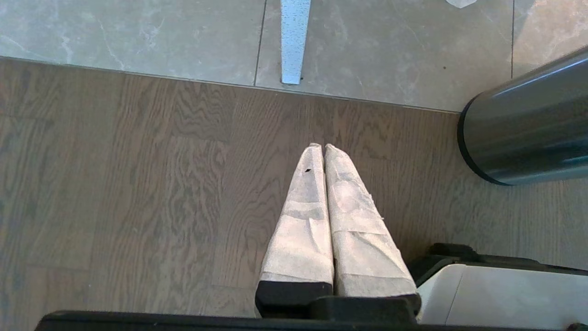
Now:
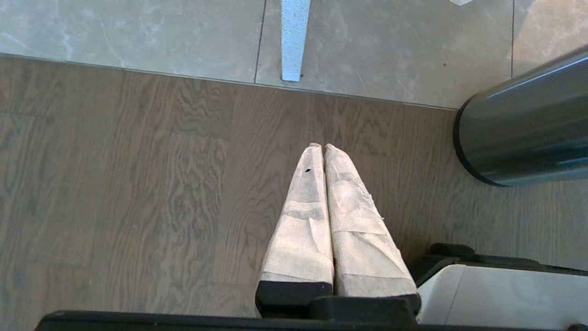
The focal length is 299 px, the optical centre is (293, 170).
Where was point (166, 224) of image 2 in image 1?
[166, 227]
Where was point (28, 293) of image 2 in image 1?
[28, 297]
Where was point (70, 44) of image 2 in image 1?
[70, 47]
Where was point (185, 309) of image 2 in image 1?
[185, 313]
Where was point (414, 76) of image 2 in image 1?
[414, 79]
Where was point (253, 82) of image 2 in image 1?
[253, 85]
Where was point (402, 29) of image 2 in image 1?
[402, 32]
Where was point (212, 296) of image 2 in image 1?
[212, 299]
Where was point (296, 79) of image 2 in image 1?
[296, 82]
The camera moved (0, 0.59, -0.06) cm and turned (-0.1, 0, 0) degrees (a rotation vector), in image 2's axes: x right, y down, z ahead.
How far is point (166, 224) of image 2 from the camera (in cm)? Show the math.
Same point in image 1: (166, 227)
Lens distortion: small
Without the rotation = (166, 227) rotated by (0.1, 0, 0) degrees = (166, 226)
Disparity in y = 226 - 224 = 2 px, too small to triangulate
Depth by eye ≈ 64.9 cm
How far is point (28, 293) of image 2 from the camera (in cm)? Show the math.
Same point in image 1: (28, 297)
Lens distortion: small
Without the rotation = (28, 297) rotated by (0.1, 0, 0) degrees = (28, 296)
Disparity in y = 296 - 293 = 3 px, too small to triangulate
Depth by eye ≈ 63.0 cm
